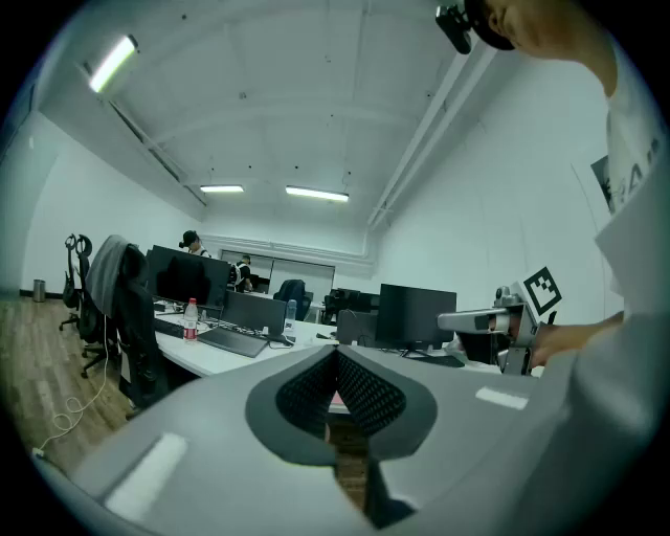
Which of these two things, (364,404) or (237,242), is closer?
(364,404)

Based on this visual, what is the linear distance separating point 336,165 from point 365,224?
1.751m

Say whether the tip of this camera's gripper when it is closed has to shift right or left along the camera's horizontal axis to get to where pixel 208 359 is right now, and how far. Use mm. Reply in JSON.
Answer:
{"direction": "left", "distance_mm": 531}

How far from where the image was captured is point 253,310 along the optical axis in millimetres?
1020

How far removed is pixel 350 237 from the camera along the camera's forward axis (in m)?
4.002

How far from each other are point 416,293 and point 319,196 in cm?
246.4

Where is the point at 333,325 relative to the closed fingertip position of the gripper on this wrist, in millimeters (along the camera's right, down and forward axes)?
(-5, 1127, 2999)

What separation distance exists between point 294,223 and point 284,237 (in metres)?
0.459

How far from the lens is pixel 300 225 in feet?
13.268

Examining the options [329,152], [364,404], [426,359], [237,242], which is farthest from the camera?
[237,242]

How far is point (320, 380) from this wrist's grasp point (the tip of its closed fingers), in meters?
0.034

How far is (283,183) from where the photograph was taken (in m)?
3.354

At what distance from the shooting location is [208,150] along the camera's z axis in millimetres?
2322

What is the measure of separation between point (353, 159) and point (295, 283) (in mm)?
2375

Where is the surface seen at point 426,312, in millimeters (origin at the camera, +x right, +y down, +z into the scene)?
(620, 301, 941)

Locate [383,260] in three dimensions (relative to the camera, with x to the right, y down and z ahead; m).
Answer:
(1.147, -0.162, 3.499)

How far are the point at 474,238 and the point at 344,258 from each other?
116.64 inches

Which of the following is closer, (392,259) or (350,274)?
(392,259)

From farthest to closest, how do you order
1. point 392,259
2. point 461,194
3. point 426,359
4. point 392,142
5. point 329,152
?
point 392,259 → point 329,152 → point 392,142 → point 461,194 → point 426,359

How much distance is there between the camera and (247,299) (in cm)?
102.9

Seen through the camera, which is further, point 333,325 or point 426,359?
point 333,325

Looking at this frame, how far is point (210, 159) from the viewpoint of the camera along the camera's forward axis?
2.577m

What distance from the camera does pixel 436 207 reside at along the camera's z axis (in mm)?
1724

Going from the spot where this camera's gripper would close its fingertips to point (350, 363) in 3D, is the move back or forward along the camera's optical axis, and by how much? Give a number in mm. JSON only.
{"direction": "back", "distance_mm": 21}

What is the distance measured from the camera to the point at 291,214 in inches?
161.20

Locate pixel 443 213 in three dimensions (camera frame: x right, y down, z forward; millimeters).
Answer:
(1276, -630, 1566)

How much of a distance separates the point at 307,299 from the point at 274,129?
276.6cm
